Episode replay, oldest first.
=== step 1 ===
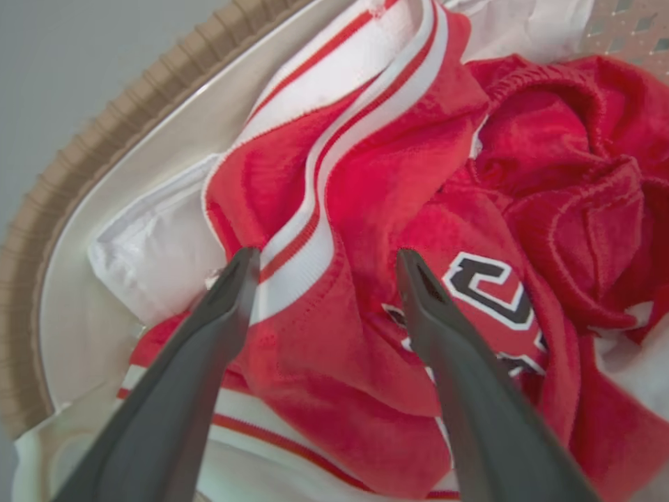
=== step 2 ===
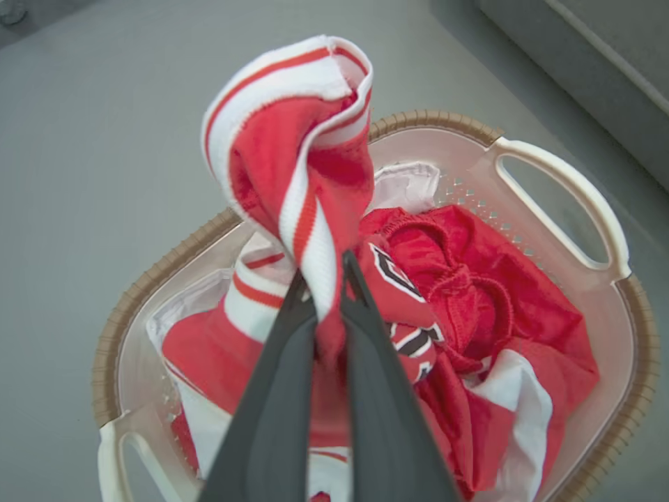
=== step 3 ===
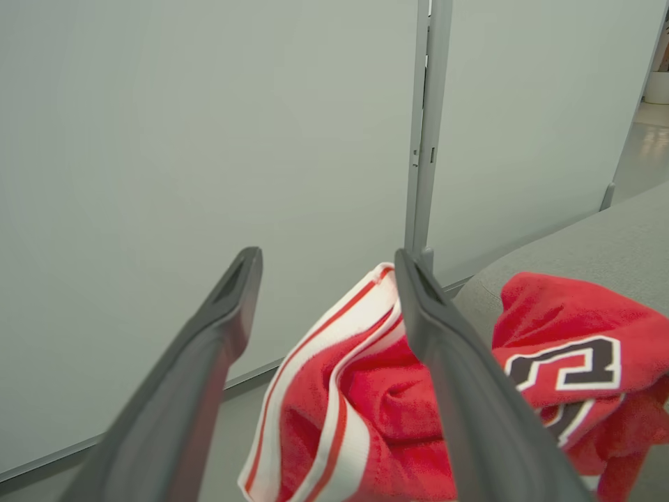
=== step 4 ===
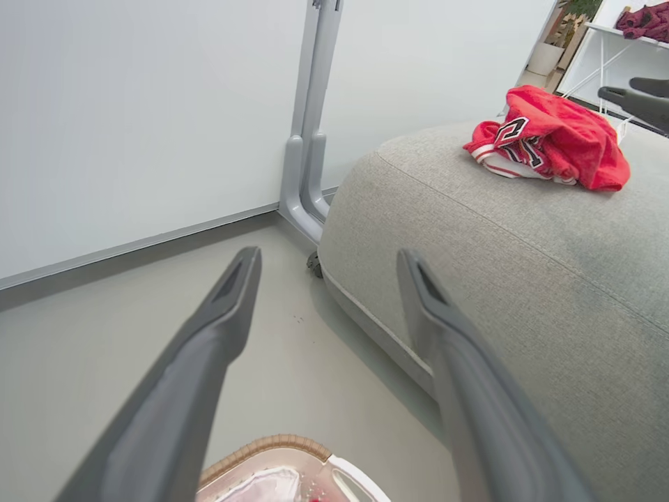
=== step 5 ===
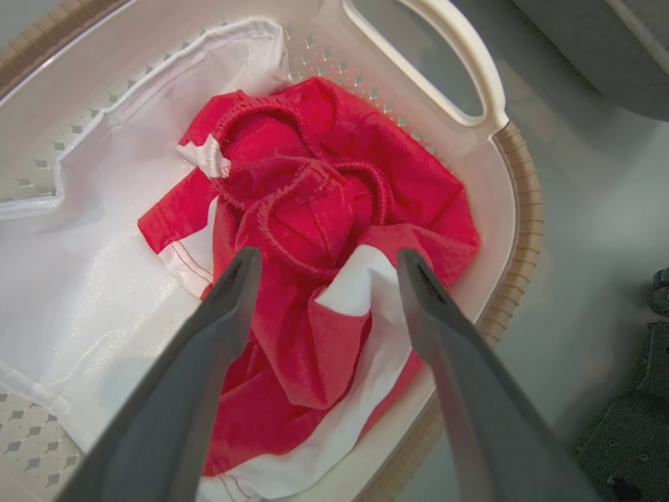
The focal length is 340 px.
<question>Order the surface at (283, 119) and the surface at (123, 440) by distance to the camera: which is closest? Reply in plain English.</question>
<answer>The surface at (123, 440) is nearer the lens.</answer>
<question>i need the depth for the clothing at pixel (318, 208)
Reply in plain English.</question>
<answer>Approximately 18.7 centimetres.</answer>
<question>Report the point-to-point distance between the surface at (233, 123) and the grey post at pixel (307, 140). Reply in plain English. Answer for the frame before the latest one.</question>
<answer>Just about 18.7 centimetres.</answer>
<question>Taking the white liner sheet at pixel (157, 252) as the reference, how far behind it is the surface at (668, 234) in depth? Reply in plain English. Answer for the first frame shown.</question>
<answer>The surface at (668, 234) sits 2.1 centimetres further back.</answer>
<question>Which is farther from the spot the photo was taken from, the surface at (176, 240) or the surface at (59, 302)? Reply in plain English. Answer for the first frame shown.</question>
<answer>It would be the surface at (176, 240).</answer>
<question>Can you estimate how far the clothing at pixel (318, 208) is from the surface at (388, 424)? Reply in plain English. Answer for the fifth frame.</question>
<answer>About 11.3 centimetres apart.</answer>
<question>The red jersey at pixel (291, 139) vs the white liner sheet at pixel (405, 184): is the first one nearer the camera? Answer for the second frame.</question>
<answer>yes</answer>
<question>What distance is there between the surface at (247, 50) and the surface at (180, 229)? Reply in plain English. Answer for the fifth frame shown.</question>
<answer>Approximately 12.1 centimetres.</answer>
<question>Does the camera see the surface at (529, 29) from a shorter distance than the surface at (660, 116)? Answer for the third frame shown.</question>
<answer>yes</answer>
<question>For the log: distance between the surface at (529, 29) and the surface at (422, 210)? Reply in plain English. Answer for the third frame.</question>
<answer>My estimate is 47.3 centimetres.</answer>
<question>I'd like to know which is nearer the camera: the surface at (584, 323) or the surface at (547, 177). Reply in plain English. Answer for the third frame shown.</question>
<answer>The surface at (584, 323) is closer.</answer>
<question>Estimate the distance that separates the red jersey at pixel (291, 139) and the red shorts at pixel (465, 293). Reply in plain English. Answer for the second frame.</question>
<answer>approx 19.7 centimetres</answer>
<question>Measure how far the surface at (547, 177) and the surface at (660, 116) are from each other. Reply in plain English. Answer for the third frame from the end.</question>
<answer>I get 428.0 centimetres.</answer>
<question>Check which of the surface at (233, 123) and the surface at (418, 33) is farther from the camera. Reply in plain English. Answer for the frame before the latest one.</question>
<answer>The farther one is the surface at (418, 33).</answer>
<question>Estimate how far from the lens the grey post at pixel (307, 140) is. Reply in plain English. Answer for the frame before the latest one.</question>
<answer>Depth: 72.1 centimetres.</answer>
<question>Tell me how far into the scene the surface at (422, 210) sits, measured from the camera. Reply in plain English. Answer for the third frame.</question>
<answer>Close to 82.8 centimetres.</answer>
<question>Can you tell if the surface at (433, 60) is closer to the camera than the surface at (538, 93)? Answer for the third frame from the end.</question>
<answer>yes</answer>
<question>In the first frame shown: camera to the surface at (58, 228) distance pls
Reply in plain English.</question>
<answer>9.5 centimetres or so.</answer>
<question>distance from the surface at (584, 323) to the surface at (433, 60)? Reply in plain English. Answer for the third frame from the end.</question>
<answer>Roughly 66.2 centimetres.</answer>
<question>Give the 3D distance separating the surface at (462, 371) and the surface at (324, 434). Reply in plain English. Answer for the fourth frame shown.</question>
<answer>About 47.5 centimetres.</answer>
